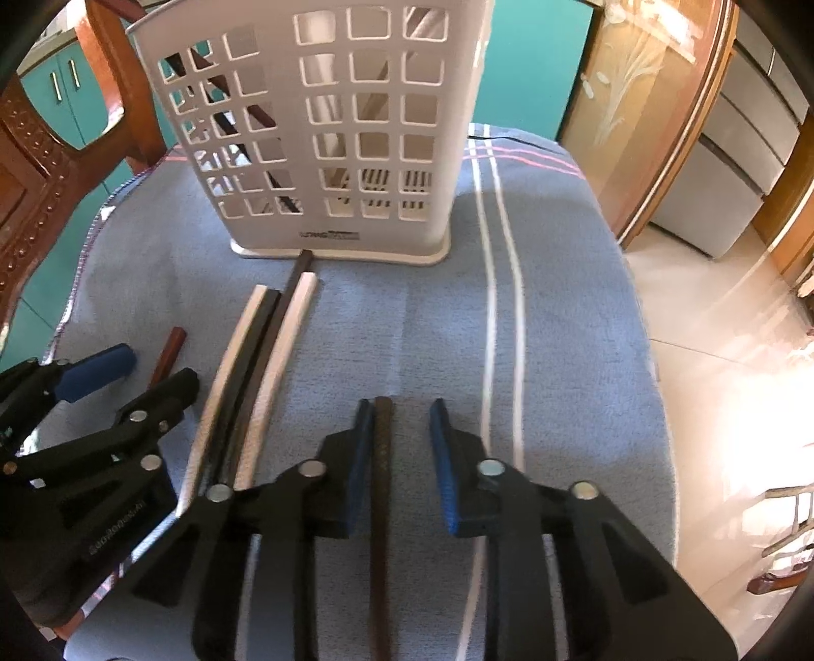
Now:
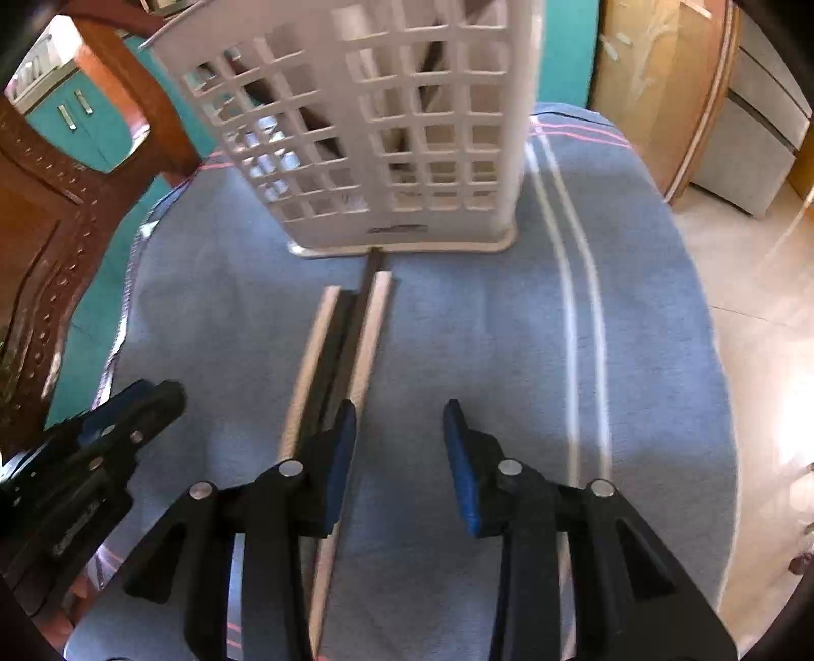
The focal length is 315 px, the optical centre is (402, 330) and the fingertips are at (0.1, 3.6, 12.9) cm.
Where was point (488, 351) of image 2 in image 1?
[401, 361]
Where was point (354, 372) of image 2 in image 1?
[268, 370]
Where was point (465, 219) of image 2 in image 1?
[396, 229]
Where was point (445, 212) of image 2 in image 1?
[376, 220]
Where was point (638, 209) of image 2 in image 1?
[577, 232]
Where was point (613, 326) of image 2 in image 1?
[536, 345]
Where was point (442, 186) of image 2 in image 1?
[374, 193]
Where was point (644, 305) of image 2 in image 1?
[572, 325]
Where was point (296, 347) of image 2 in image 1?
[221, 344]
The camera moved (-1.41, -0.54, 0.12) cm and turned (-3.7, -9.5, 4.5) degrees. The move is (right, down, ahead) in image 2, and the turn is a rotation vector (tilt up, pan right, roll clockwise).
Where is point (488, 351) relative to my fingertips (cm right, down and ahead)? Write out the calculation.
Same point in image 1: (401, 361)
Lens distortion: too large to triangulate
Depth by eye ≈ 12.9 cm
Right of the camera = (x - centre x) · depth / focal length = (488 - 402) · 12.9 / 315 = 3.5 cm
Down from the camera = (y - centre y) · depth / focal length = (351 - 330) · 12.9 / 315 = 0.9 cm
From the fingertips = (right, down, depth) - fingertips = (3.5, 0.9, 12.9) - (0.1, 3.6, 12.9) = (3.4, -2.7, 0.0) cm
Between the fingers? no
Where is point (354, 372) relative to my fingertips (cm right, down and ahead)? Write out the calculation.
Same point in image 1: (268, 370)
Lens distortion: too large to triangulate
Depth by eye ≈ 13.5 cm
Right of the camera = (x - centre x) · depth / focal length = (354 - 402) · 13.5 / 315 = -2.1 cm
Down from the camera = (y - centre y) · depth / focal length = (372 - 330) · 13.5 / 315 = 1.8 cm
From the fingertips = (right, down, depth) - fingertips = (-2.1, 1.8, 13.5) - (0.1, 3.6, 12.9) = (-2.2, -1.8, 0.6) cm
Between the fingers? maybe
